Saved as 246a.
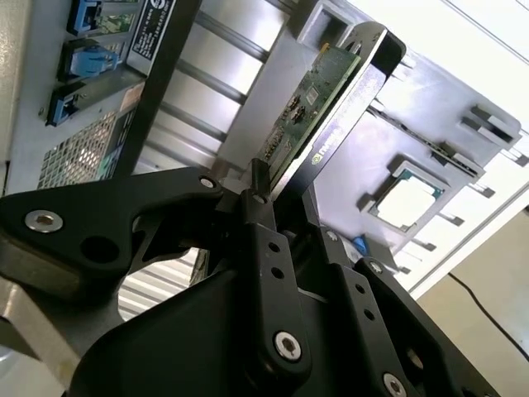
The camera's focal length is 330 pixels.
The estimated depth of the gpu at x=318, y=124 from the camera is 120 mm.
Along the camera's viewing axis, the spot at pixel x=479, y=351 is 1799 mm out.
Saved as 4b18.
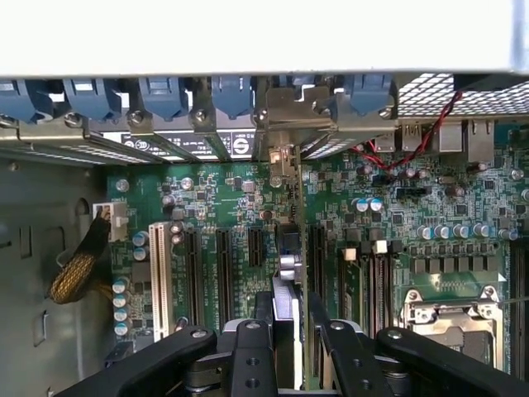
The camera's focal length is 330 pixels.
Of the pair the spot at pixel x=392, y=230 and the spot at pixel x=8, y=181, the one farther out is the spot at pixel x=392, y=230.
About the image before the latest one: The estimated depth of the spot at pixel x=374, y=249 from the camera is 325 mm.
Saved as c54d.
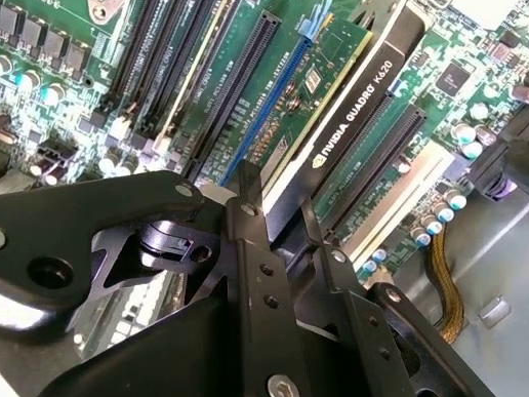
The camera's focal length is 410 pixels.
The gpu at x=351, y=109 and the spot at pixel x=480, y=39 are 95 mm apart.
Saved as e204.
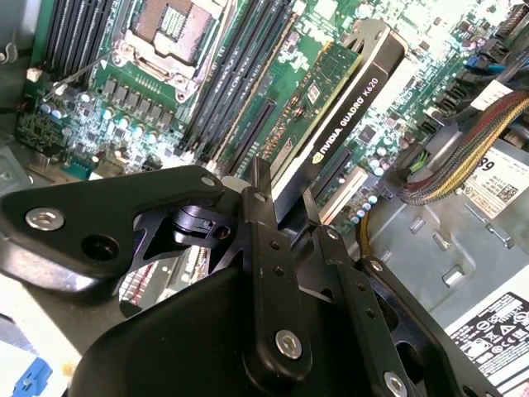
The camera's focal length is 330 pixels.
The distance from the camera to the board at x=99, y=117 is 285 mm.
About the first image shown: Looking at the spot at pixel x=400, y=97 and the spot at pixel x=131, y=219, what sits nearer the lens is the spot at pixel x=131, y=219.
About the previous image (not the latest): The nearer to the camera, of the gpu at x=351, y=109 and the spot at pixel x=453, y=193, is the gpu at x=351, y=109.
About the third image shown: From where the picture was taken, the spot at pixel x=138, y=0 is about 176 mm away.
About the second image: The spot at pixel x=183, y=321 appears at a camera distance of 211 mm.
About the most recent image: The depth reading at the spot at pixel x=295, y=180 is 129 mm.
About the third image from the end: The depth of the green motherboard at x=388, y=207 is 221 mm.
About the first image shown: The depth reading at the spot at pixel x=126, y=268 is 66 mm.
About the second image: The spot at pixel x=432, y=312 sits 222 mm from the camera.
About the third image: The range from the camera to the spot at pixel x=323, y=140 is 135 mm.
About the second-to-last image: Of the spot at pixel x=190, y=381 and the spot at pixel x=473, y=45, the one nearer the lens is the spot at pixel x=190, y=381.
